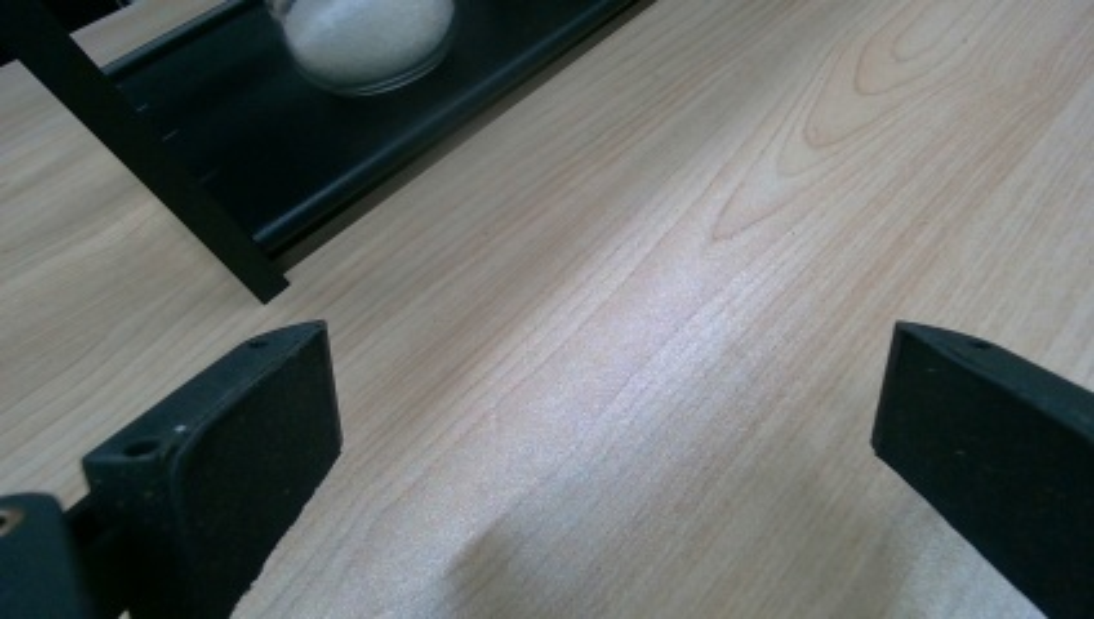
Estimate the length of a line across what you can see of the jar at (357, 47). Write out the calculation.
Physical size ~ 5.6 cm
Endpoints: (290, 47), (447, 47)
Size in the image = 447 - 290 = 157 px
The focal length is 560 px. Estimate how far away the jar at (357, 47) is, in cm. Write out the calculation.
Depth = focal length * physical size / size in the image = 560 * 5.6 / 157 = 20.0 cm
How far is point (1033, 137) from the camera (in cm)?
14.8
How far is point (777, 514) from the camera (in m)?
0.105
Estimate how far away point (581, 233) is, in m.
0.161
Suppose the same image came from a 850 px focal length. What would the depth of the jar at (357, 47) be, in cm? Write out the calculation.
Depth = focal length * physical size / size in the image = 850 * 5.6 / 157 = 30.3 cm
